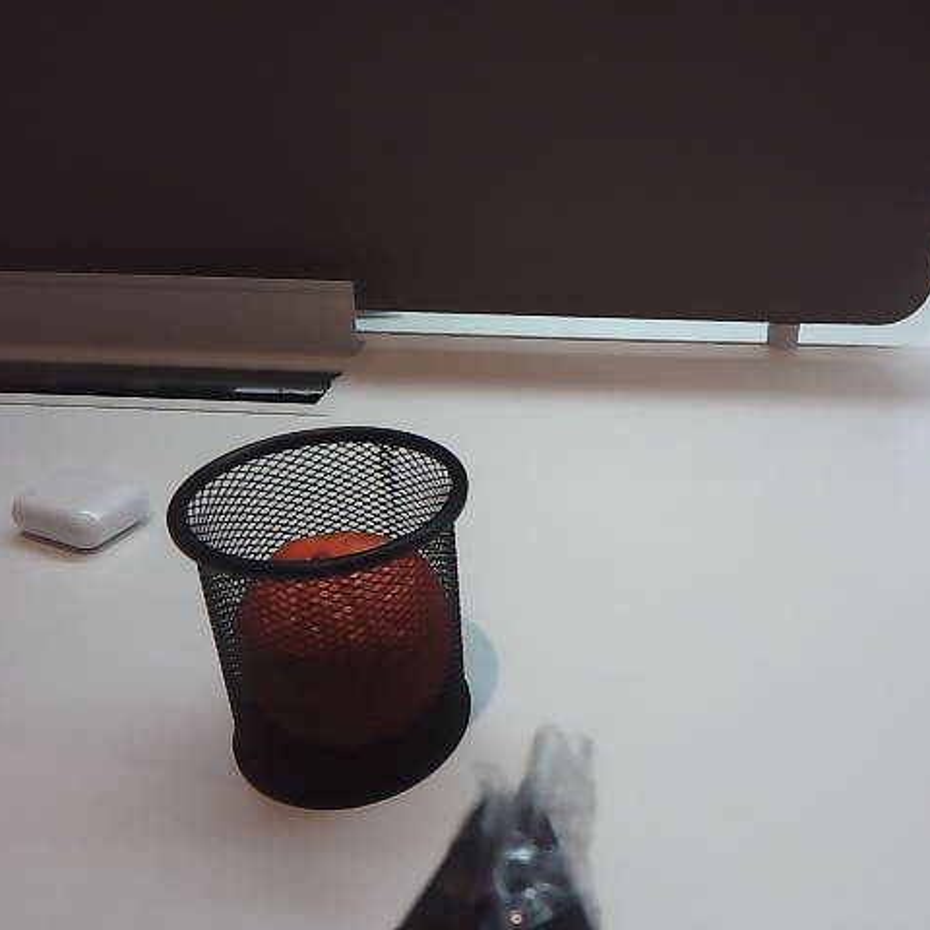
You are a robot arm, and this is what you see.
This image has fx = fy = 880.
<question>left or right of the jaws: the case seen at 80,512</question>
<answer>left</answer>
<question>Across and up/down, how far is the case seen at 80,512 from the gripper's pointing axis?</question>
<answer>239 mm left and 156 mm down</answer>
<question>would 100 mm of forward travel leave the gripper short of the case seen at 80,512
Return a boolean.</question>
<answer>true</answer>
